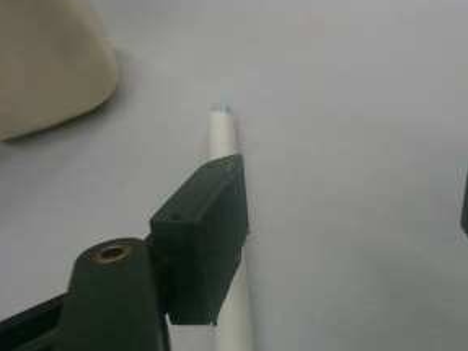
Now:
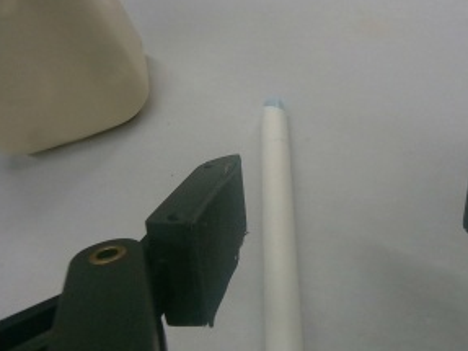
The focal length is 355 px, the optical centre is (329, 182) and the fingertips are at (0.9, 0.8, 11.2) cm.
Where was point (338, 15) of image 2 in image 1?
[287, 17]
